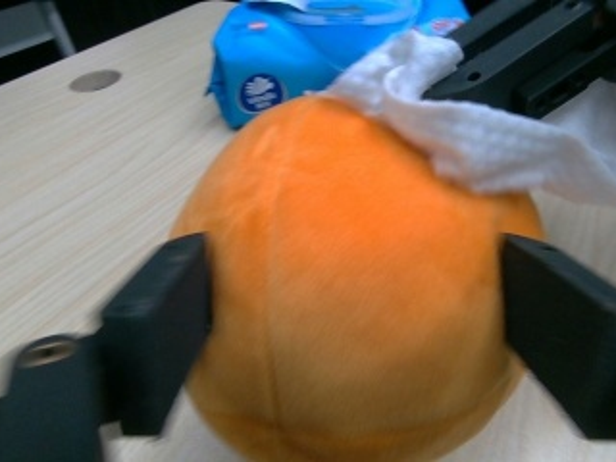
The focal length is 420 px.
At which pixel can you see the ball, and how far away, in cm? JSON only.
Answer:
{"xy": [341, 210], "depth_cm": 8.2}

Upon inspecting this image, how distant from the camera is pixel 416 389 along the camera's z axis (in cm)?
7.9

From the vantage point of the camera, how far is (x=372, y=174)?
100 mm

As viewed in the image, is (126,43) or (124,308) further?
(126,43)

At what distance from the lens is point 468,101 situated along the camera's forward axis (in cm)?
10.1

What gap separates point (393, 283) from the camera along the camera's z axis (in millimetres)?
79

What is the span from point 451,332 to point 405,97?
56mm

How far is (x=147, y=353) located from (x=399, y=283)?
45 mm

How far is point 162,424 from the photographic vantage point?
0.068 meters

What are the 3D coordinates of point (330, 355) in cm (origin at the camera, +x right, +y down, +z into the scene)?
(0.4, 2.3, 7.6)

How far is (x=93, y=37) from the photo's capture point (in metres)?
1.792

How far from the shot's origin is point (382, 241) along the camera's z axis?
80 millimetres

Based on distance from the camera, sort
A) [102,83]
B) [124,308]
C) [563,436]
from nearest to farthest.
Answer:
[124,308], [563,436], [102,83]

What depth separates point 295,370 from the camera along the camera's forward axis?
3.03 inches

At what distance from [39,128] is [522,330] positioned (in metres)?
0.402

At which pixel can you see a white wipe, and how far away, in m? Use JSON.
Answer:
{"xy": [503, 145], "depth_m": 0.099}

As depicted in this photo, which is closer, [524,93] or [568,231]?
[524,93]

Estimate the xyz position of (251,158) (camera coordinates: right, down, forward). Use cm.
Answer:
(-1.3, -1.6, 9.3)

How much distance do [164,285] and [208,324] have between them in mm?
20
